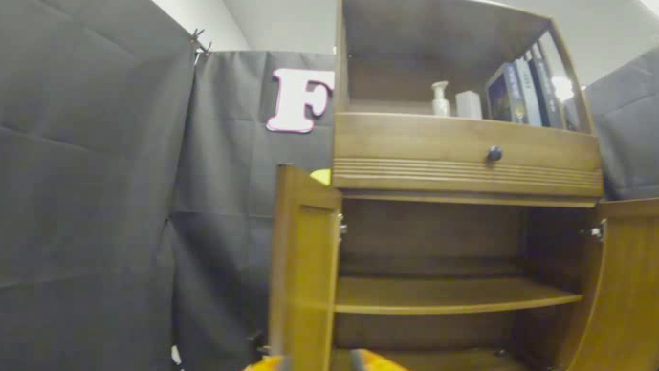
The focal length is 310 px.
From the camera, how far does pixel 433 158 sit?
0.539 m

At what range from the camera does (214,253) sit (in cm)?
102.0

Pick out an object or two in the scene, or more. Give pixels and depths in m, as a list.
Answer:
- shoe cabinet (467, 170): 0.529 m
- inner shelf (450, 295): 0.584 m

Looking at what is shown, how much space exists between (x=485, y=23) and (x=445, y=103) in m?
0.343

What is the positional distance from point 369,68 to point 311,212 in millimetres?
830

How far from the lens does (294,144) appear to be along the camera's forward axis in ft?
3.808

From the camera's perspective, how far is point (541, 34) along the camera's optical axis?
67.6 cm

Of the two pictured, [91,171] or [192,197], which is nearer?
[91,171]

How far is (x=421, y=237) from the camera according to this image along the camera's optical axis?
866 millimetres

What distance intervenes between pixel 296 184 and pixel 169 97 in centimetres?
105.5

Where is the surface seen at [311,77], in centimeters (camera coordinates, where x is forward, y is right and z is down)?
(123.0, -7.3, -52.2)

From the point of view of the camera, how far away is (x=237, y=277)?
1.015 metres

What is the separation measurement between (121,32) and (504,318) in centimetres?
176.6

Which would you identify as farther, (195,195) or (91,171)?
(195,195)

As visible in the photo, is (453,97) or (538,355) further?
(453,97)

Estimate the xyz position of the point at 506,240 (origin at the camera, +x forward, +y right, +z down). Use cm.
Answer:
(84.7, 56.8, 18.9)

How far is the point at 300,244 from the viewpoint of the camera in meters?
0.296

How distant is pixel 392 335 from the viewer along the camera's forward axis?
0.843 meters
